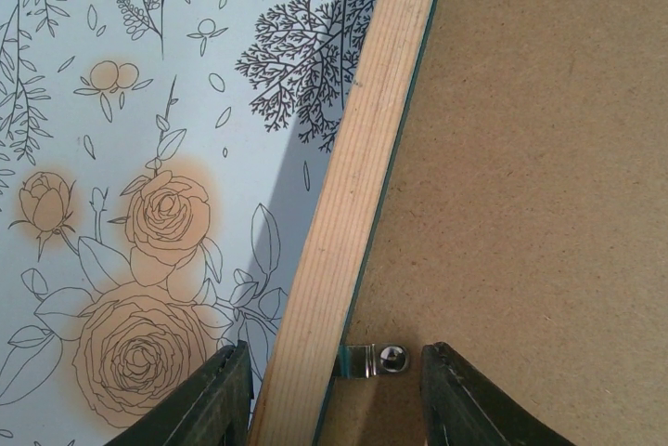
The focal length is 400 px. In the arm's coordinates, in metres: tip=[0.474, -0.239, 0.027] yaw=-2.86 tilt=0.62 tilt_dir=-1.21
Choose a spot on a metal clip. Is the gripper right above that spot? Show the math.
Metal clip: at (365, 361)
Spot straight below the gripper: (335, 367)
Error right in the image ≈ 0.007 m
Error up in the image ≈ 0.000 m
Image right, in the arm's axes = (cos(yaw), sin(yaw)) = (cos(-2.86), sin(-2.86)) = (-0.961, -0.278)
Image up, in the arm's axes = (-sin(yaw), cos(yaw)) = (0.278, -0.961)
Move = error right * image right + error up * image up = 0.007 * (-0.961, -0.278) + 0.000 * (0.278, -0.961) = (-0.007, -0.002) m
Target = tip + move = (0.474, -0.239) + (-0.007, -0.002) = (0.467, -0.241) m
Distance to move = sqrt((-0.007)^2 + (-0.002)^2) = 0.007 m
Lined up (within 0.02 m)? 0.007 < 0.02, so yes
